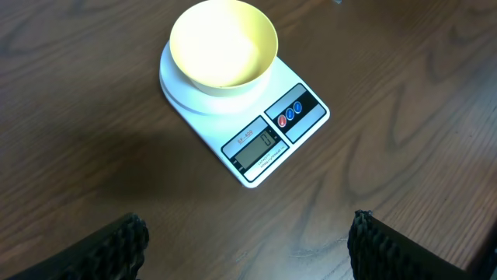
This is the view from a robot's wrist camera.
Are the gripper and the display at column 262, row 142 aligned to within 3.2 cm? No.
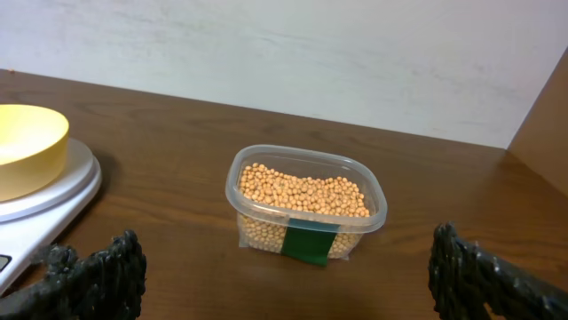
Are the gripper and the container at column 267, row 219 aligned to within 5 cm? No.
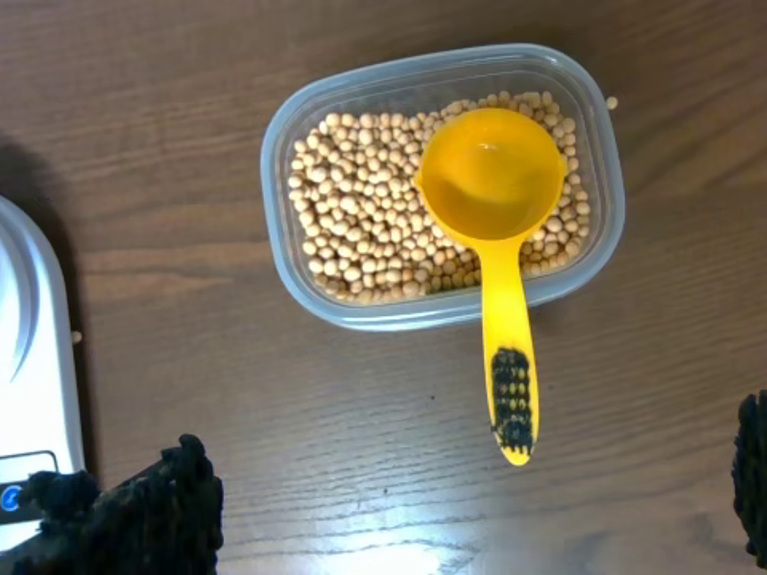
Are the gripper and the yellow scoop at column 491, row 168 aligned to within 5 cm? Yes.
